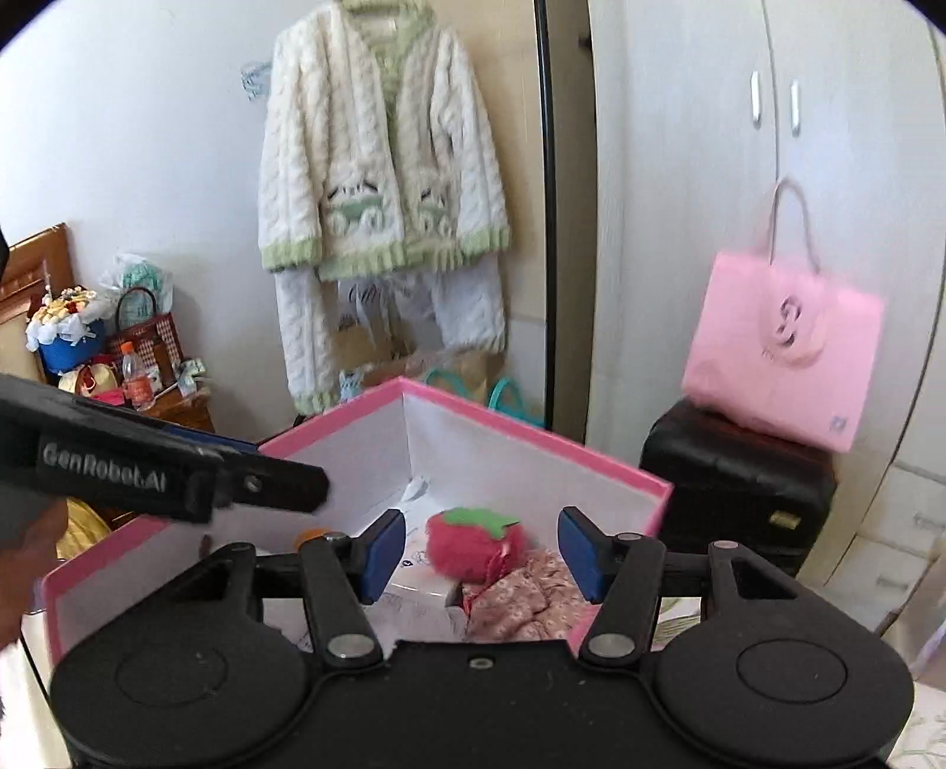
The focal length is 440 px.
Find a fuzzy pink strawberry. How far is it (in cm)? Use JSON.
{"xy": [473, 542], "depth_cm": 24.4}
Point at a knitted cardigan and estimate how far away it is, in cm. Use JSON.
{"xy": [378, 177], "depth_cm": 74.3}
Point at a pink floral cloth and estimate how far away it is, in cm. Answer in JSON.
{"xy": [521, 603], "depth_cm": 21.3}
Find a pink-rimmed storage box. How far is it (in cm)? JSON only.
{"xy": [532, 431], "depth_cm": 24.7}
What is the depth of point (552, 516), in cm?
26.1
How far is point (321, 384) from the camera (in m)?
0.915
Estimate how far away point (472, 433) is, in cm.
28.0
